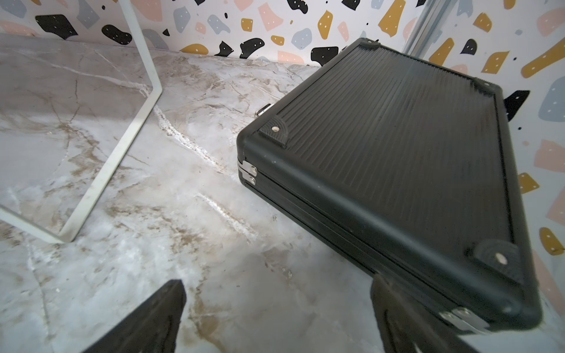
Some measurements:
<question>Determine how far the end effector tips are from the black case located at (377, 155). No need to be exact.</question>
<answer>About 12 centimeters.</answer>
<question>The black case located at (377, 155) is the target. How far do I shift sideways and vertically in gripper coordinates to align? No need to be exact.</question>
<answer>Right 8 centimeters / up 3 centimeters.</answer>
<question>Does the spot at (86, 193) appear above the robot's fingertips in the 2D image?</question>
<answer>Yes.</answer>
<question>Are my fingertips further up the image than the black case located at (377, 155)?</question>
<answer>No.</answer>
